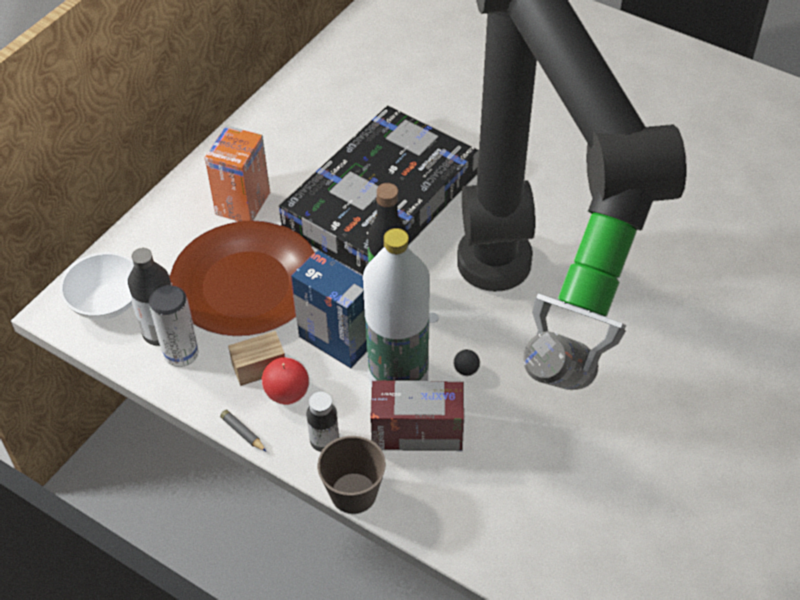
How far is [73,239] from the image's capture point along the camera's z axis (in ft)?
7.25

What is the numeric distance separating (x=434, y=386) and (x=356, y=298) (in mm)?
164

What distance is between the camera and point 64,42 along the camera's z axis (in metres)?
1.97

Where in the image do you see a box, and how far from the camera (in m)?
[417,415], 1.659 m

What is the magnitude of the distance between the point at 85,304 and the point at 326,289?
0.42 metres

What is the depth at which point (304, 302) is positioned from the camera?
5.782ft

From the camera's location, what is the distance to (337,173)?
1983 mm

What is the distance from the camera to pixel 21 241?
6.852 feet

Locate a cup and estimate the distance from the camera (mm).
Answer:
(352,472), 1691 mm

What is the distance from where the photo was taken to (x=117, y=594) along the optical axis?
1.24 metres

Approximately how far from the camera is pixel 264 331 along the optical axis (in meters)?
1.83

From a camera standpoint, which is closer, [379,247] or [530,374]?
[530,374]

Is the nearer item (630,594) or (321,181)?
(630,594)

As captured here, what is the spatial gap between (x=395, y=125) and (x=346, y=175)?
141 millimetres

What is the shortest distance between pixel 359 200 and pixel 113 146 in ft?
1.73

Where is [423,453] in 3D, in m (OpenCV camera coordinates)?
(0.033, 0.216, 1.717)

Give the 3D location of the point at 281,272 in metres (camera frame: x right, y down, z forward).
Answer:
(-0.187, -0.043, 1.924)

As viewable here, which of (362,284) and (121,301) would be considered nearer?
(362,284)

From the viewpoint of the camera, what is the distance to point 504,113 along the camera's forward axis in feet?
5.36
